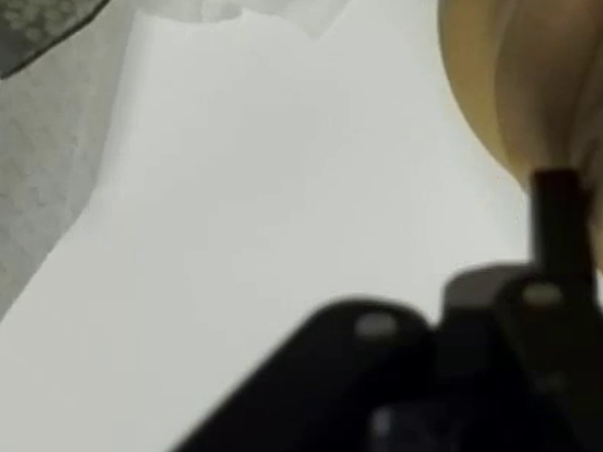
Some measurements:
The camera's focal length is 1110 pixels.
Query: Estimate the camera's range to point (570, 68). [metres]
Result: I'd estimate 0.17 metres.
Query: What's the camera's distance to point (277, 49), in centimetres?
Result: Roughly 42 centimetres from the viewpoint.
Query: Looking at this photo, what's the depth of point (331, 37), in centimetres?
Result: Approximately 41 centimetres.
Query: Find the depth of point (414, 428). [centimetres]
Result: It's about 12 centimetres away.
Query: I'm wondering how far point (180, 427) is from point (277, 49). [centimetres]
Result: Around 18 centimetres.
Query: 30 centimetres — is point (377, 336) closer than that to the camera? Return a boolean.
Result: True
